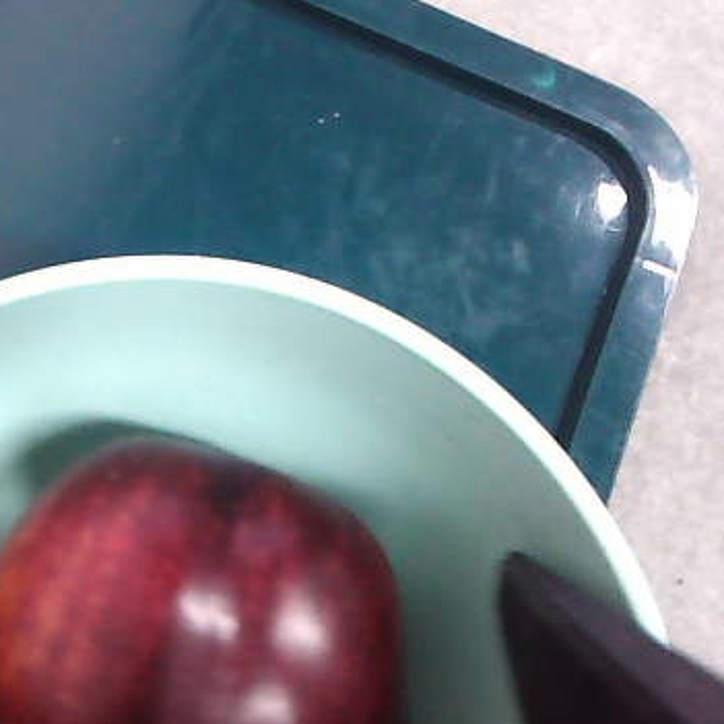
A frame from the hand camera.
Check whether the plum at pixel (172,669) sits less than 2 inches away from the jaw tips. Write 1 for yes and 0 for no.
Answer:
1
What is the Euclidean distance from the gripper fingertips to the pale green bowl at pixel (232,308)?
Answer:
My estimate: 1.5 inches.
